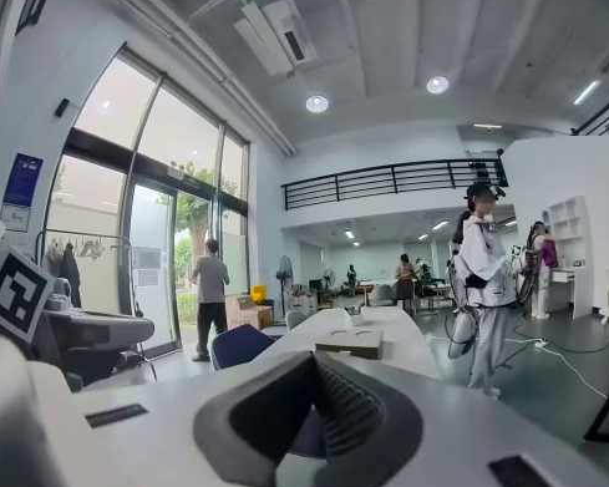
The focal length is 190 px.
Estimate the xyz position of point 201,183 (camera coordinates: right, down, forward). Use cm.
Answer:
(-173.7, -102.1, 292.5)

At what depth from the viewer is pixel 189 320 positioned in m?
2.534

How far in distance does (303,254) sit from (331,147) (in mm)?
3543

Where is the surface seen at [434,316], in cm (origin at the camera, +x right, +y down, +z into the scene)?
(235.6, 131.2, 278.9)

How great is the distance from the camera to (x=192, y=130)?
9.701 ft

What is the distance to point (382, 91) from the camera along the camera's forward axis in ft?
13.757

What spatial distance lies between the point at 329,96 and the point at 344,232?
13.105 ft

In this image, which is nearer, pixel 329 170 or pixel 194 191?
pixel 194 191

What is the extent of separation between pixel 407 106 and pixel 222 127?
15.478ft

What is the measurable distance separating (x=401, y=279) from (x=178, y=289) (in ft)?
11.980

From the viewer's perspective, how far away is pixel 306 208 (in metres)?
4.874

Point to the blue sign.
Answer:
(23, 189)

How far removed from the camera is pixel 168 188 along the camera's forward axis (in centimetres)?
245.1

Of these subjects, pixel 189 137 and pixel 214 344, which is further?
pixel 189 137

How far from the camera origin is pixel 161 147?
7.830 ft

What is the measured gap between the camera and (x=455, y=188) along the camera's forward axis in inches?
137.73

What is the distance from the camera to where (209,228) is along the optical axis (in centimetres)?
312.5

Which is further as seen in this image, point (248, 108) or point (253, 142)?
point (253, 142)
